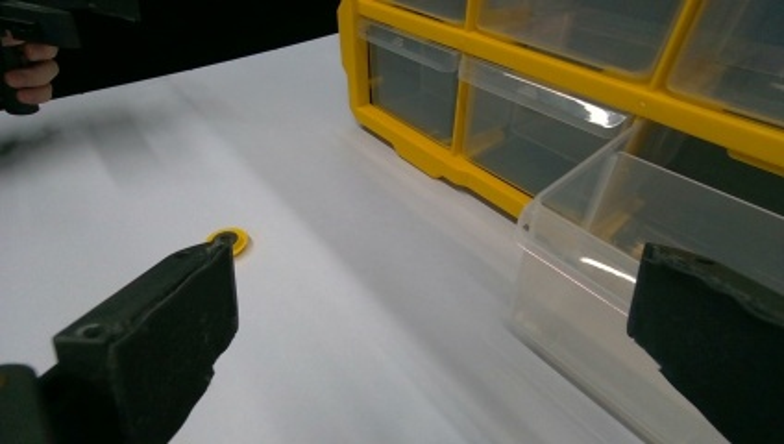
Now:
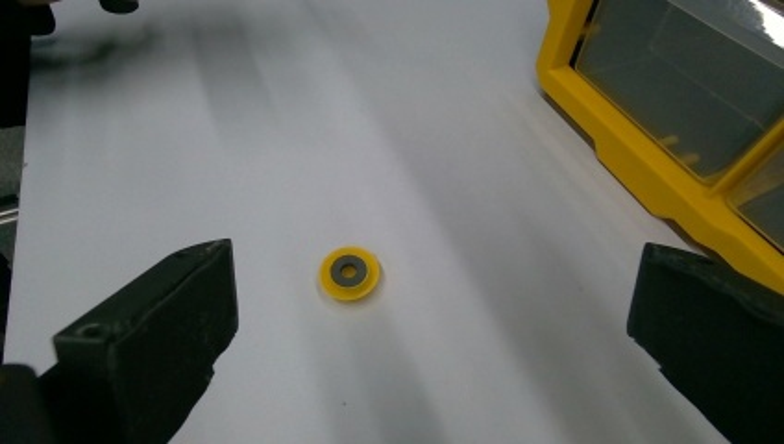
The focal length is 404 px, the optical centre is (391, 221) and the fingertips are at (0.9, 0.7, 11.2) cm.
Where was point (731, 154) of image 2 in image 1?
[450, 125]
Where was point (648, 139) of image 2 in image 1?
[421, 135]
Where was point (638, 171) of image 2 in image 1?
[418, 153]
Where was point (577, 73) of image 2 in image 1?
[376, 107]
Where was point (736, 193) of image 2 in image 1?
[466, 149]
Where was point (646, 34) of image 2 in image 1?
[414, 78]
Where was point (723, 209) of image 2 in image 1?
[463, 160]
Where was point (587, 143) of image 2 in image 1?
[389, 147]
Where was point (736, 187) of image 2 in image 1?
[463, 145]
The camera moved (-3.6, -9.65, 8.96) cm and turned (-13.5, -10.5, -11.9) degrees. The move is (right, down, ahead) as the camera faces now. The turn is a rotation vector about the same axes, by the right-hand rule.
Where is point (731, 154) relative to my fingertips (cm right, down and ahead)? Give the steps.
Match in image 1: (450, 125)
Lens distortion: small
With the camera's turn undone = (450, 125) rotated by (13.5, 10.5, 11.9) degrees = (570, 34)
Disparity in x = 570 - 731 = -161 px
Pixels from centre = 570 - 391 = 179 px
Depth = (focal length * move right - pixels from centre * move ahead) / disparity = (404 * (-3.6) - 179 * 8.96) / (-161) = (-1454.4 - 1603.84) / (-161) = -3058.24 / (-161) = 19.0 cm
Right of the camera ≈ 16.2 cm
Down from the camera ≈ -3.2 cm
Offset = (right, down, depth) - fingertips = (16.2, -3.2, 19.0) - (0.9, 0.7, 11.2) = (15.3, -3.9, 7.8) cm
Between the fingers? no
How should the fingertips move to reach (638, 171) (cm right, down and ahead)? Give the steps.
Match in image 1: (418, 153)
Lens distortion: small
With the camera's turn undone = (418, 153) rotated by (13.5, 10.5, 11.9) degrees = (524, 62)
Disparity in x = 524 - 638 = -114 px
Pixels from centre = 524 - 391 = 133 px
Depth = (focal length * move right - pixels from centre * move ahead) / disparity = (404 * (-3.6) - 133 * 8.96) / (-114) = (-1454.4 - 1191.68) / (-114) = -2646.08 / (-114) = 23.2 cm
Right of the camera ≈ 14.4 cm
Down from the camera ≈ -2.9 cm
Offset = (right, down, depth) - fingertips = (14.4, -2.9, 23.2) - (0.9, 0.7, 11.2) = (13.5, -3.6, 12.0) cm
Between the fingers? no
